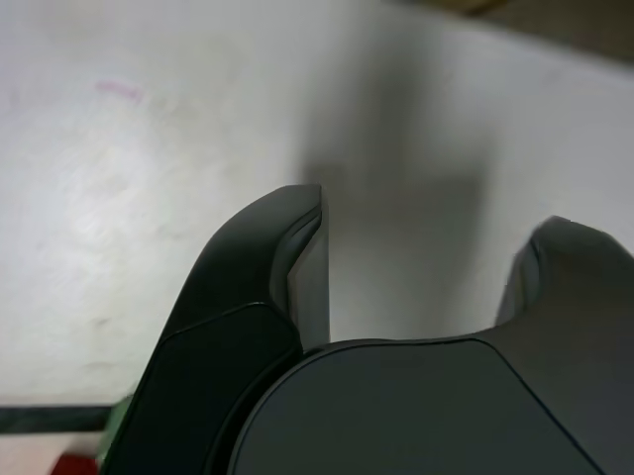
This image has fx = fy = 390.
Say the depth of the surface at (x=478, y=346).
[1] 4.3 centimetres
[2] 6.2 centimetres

[2] 6.2 centimetres

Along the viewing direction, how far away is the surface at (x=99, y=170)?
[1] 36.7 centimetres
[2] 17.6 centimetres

[2] 17.6 centimetres

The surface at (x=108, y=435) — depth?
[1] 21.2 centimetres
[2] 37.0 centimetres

[1] 21.2 centimetres

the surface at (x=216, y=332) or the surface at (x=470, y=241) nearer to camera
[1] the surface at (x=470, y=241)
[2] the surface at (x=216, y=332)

[2] the surface at (x=216, y=332)

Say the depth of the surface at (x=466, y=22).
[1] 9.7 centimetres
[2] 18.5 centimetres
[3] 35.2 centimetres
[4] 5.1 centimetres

[2] 18.5 centimetres

